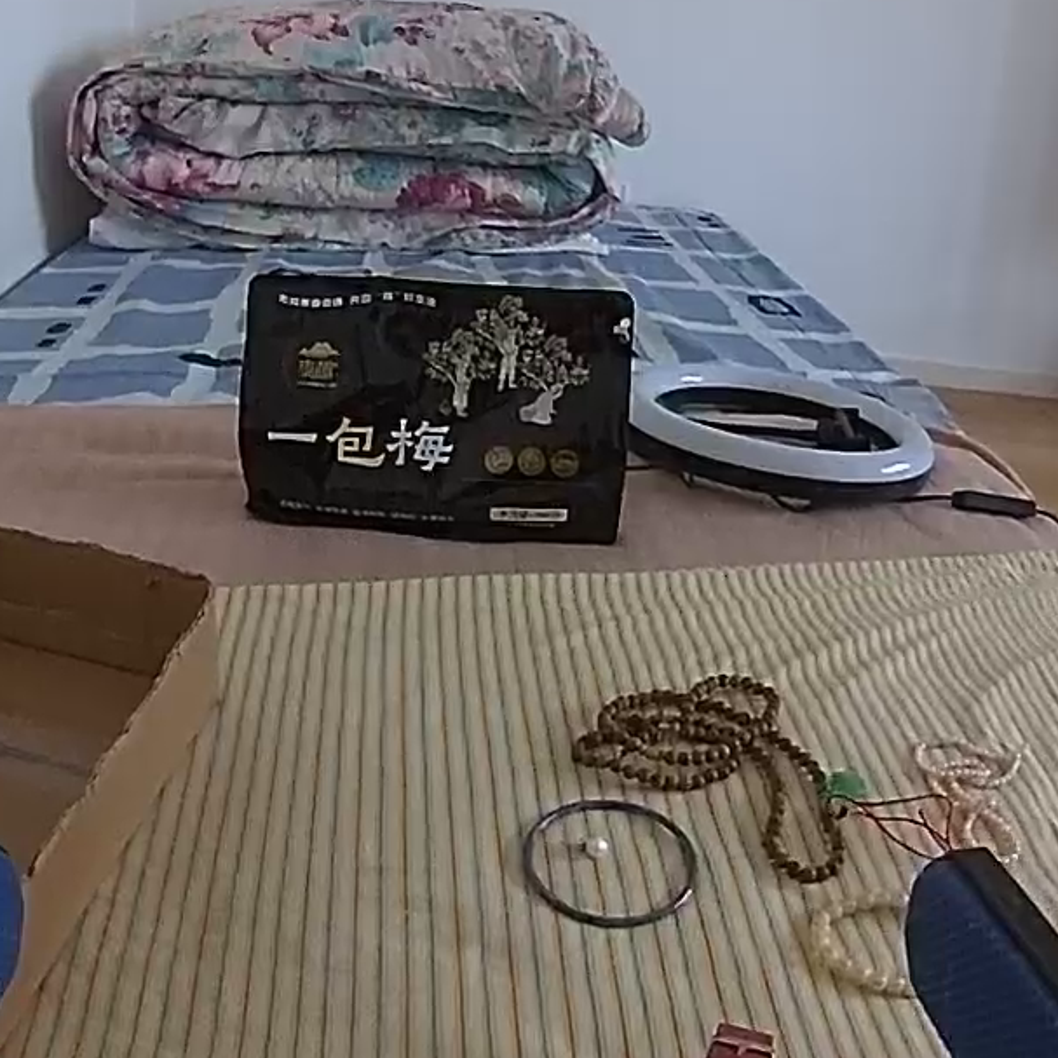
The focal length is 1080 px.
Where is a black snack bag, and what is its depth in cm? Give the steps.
Location: (434, 406)
Edge pixels: (242, 398), (626, 418)
Size in pixels = √((626 - 242)² + (418 - 398)²) = 385 px
Real size ≈ 23.5 cm
Distance = focal length · real size / size in pixels = 1080 · 23.5 / 385 = 65.9 cm
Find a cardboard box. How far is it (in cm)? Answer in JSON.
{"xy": [18, 691], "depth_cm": 48.0}
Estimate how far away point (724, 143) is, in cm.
180.4
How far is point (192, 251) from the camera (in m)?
1.340
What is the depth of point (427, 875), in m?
0.409
